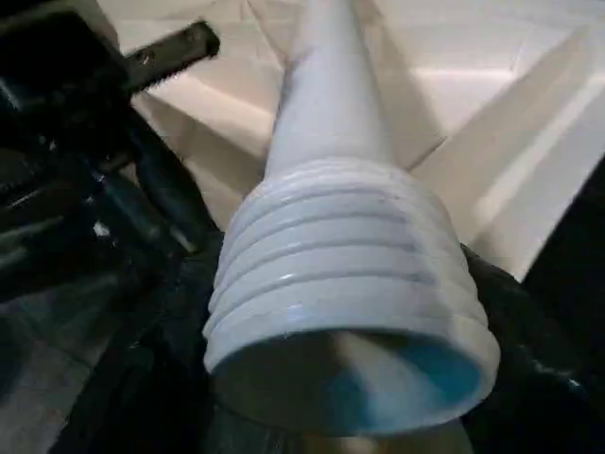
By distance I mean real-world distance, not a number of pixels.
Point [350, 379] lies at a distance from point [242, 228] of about 42 mm.
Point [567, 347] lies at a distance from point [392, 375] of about 33 mm.
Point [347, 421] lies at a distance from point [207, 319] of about 40 mm.
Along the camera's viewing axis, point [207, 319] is 70 mm out.
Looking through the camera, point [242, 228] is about 76 mm away.
